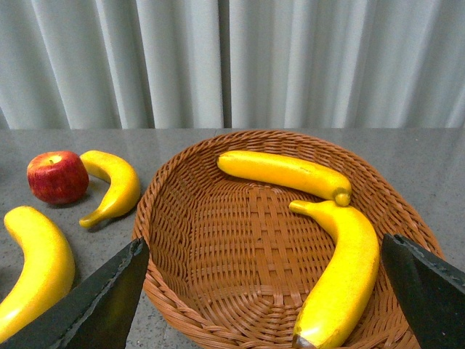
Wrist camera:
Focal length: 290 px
<question>As a shutter curtain closes across the frame starting from the right, which is hidden last, the small banana near (310,177) or the apple?</question>
<answer>The apple.</answer>
<question>If the arm picks up the small banana near (310,177) and sets it down on the larger banana near (46,279), is its sideways motion in the image rightward?</question>
<answer>No.</answer>
<question>If the image were cropped to keep only x >= width / 2, would the larger banana near (46,279) be cut out?</question>
<answer>Yes.</answer>
<question>Would cropping away the right half of the photo leave the apple in it?</question>
<answer>Yes.</answer>
<question>In a Cartesian frame with y pointing up over the image, would subtracting the y of the small banana near (310,177) from the y of the larger banana near (46,279) give a positive or negative number?</question>
<answer>Negative.</answer>
